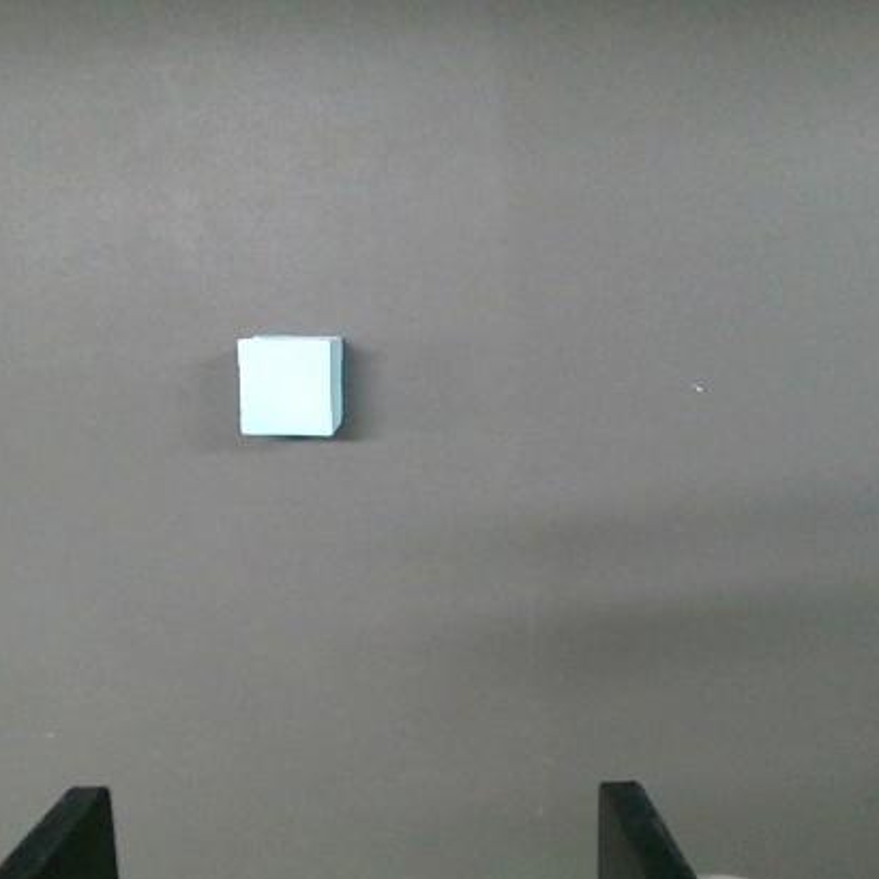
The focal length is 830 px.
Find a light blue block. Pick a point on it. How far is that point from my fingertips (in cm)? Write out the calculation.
Where the fingertips would meet: pixel (359, 837), depth ≈ 16.4 cm
Light blue block: pixel (288, 374), depth ≈ 51.7 cm
Forward = object depth − fingertip depth = 51.7 − 16.4 = 35.3 cm
Right of the fingertips ≈ -6.6 cm
Down from the fingertips ≈ -15.5 cm
Distance = √(forward² + right² + down²) = √(35.3² + (-6.6)² + (-15.5)²) = 39.1 cm
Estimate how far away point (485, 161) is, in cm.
54.1
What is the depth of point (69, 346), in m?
0.572
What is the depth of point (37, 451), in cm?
59.0
